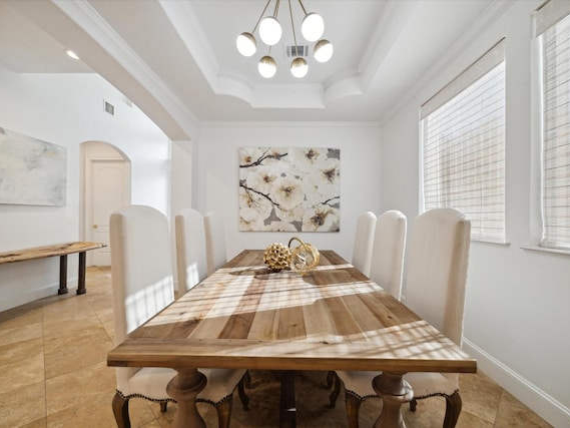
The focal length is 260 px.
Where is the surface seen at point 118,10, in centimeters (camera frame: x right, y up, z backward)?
(-118, 144, -188)

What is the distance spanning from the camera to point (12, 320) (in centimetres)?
279

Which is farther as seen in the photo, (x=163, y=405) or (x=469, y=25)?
(x=469, y=25)

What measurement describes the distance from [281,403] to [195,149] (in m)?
3.62

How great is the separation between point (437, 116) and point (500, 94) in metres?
0.82

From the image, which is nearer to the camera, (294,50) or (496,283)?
(496,283)

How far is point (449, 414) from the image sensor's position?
997 mm

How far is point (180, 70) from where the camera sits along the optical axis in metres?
2.66

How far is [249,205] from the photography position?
13.2ft

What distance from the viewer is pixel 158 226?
1339 mm

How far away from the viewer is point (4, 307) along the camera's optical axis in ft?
9.97

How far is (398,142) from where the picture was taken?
3.49 metres

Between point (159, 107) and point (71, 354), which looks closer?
point (71, 354)

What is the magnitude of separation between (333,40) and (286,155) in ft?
5.60

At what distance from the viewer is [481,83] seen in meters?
2.03

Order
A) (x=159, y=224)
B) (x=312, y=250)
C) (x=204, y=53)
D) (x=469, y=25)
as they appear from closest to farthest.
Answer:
(x=159, y=224)
(x=312, y=250)
(x=469, y=25)
(x=204, y=53)

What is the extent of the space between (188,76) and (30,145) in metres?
2.31

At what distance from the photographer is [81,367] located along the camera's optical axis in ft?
6.41

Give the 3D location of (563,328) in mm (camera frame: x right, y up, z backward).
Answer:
(1458, -598, -1360)

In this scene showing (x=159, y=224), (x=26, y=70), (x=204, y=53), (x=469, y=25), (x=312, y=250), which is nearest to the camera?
(x=159, y=224)

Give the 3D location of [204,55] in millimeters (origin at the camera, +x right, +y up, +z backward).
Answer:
(-821, 1624, -2706)

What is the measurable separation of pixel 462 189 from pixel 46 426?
3211 mm

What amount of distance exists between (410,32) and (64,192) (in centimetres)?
464
